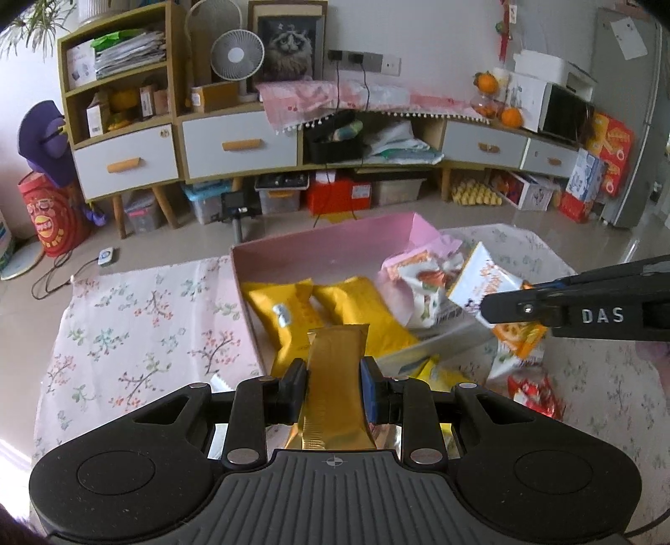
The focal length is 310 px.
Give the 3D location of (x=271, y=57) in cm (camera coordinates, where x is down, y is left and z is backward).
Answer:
(-84.8, 23.9, -89.4)

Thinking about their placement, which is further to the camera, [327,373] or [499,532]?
[327,373]

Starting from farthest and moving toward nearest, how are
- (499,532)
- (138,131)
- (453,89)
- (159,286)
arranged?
(453,89) → (138,131) → (159,286) → (499,532)

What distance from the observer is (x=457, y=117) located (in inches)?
38.64

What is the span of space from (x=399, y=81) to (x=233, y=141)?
76.3cm

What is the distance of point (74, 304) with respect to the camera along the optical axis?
30.9 cm

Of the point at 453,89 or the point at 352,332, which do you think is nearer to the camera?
the point at 352,332

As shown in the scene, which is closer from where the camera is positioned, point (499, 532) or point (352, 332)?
point (499, 532)

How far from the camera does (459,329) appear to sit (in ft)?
0.851

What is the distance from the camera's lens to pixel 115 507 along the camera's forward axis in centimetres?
3.5

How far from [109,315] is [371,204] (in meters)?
1.047

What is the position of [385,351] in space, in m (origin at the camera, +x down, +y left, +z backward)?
(0.051, -0.040, -0.255)

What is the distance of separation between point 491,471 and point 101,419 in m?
0.311

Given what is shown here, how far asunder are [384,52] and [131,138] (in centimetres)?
100.1

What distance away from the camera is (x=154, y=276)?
0.358 metres

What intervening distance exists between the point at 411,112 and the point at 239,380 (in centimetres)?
103.8

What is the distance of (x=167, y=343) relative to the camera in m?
0.288

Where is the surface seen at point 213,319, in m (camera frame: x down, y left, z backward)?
(0.032, 0.132, -0.316)

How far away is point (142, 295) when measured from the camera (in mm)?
332

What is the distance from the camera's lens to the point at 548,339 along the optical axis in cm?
31.4

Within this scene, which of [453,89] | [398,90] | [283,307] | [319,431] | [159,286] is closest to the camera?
[319,431]

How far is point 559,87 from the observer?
0.891 metres

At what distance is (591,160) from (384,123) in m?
1.174
